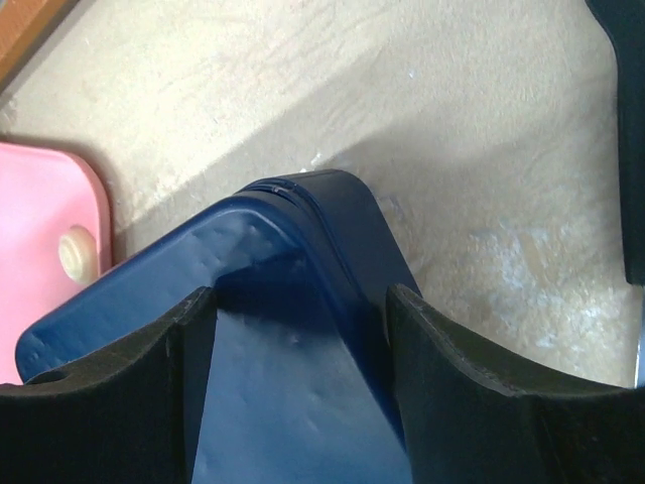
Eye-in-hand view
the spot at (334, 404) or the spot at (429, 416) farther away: The spot at (334, 404)
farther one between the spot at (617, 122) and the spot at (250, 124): The spot at (250, 124)
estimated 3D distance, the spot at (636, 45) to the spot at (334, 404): 141 millimeters
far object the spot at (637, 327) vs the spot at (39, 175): The spot at (39, 175)
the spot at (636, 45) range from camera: 131 millimeters
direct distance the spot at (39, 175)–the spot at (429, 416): 285 millimeters
